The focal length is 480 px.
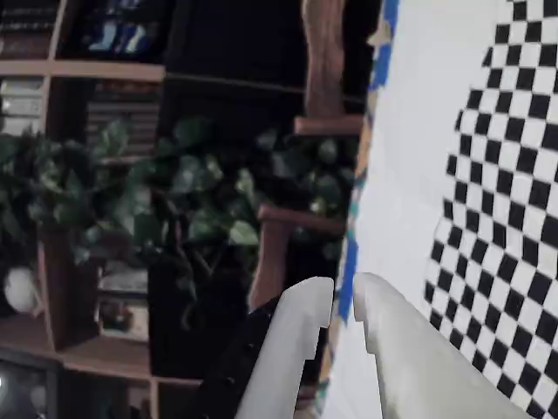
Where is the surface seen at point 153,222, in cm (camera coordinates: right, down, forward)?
(-35.6, 3.6, 102.0)

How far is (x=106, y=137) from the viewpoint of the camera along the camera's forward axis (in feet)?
3.407

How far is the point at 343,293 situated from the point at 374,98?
0.888ft

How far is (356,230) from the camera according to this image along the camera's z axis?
0.631m

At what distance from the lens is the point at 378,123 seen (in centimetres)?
58.9

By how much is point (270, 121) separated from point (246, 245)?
300 millimetres

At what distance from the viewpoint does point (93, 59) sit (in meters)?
1.163

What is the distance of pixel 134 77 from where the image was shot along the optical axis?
112.5cm

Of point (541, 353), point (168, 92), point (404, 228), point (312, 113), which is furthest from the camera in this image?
point (168, 92)

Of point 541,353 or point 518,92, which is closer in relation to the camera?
point 541,353

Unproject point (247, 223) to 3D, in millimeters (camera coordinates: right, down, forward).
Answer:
(-144, 37, 1039)

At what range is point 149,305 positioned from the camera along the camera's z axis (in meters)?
1.185

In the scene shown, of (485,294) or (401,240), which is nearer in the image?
(485,294)

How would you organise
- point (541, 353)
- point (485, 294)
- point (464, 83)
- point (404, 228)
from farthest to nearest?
point (404, 228) > point (464, 83) > point (485, 294) > point (541, 353)

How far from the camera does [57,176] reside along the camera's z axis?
3.420 ft

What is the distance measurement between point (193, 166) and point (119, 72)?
376 mm

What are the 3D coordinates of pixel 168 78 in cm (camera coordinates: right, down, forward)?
(-35.1, -31.0, 108.0)

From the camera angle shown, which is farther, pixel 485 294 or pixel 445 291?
pixel 445 291

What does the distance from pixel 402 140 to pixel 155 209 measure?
2.242 feet

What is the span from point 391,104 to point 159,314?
0.918 metres

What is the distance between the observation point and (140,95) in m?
1.213

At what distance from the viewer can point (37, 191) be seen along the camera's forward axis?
1040 mm

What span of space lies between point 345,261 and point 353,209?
0.075m
